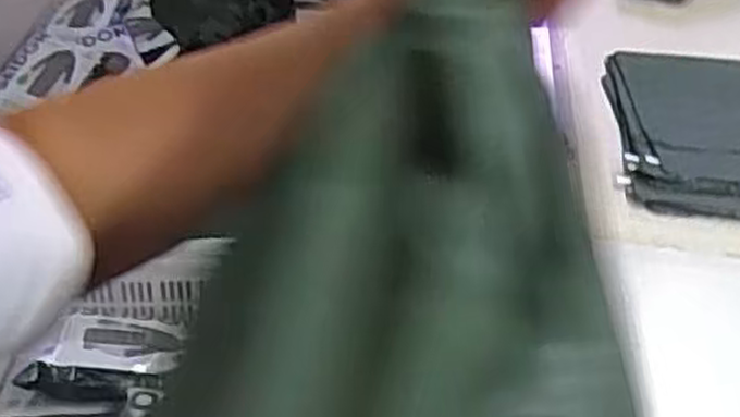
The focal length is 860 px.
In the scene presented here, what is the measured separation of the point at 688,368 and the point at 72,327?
0.890 metres

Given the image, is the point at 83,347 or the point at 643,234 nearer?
the point at 643,234

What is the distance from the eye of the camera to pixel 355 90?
0.687 ft

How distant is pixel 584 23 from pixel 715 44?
21.8 centimetres

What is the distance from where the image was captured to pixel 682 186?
968 mm

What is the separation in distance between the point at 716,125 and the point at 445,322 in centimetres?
98.3

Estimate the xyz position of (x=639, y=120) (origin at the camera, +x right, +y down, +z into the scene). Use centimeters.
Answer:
(33.7, -11.0, 105.4)

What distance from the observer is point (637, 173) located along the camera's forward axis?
0.965 metres

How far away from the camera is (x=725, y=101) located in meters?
1.107

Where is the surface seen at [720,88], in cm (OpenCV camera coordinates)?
(47.7, -16.3, 113.8)

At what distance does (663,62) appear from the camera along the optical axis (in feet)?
3.833

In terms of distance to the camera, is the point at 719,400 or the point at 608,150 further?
the point at 608,150

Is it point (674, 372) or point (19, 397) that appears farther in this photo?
point (19, 397)

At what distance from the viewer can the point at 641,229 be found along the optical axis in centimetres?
91.1

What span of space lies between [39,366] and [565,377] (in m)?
1.206

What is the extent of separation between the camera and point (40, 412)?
4.243ft

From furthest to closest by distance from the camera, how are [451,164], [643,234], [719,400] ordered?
1. [643,234]
2. [719,400]
3. [451,164]

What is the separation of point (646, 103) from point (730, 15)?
399mm

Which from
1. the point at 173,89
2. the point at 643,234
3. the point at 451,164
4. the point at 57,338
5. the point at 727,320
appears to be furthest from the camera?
the point at 57,338

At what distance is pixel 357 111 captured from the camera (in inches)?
7.94

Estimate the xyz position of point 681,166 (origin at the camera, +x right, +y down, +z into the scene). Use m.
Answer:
(0.366, -0.050, 0.988)

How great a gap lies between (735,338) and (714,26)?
713 millimetres

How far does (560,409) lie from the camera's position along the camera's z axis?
19.3 centimetres
